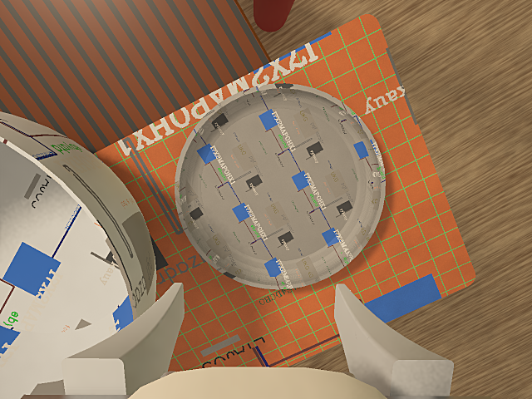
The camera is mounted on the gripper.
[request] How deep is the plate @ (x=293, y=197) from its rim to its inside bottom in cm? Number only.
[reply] 1.6
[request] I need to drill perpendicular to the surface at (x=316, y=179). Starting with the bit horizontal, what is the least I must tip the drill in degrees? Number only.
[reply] 90
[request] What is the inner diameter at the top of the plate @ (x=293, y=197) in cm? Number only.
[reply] 15.7
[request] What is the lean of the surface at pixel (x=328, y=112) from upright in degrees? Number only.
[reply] 56
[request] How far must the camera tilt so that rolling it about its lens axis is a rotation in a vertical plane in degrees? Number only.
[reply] 76
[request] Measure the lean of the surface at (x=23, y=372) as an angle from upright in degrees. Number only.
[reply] 24
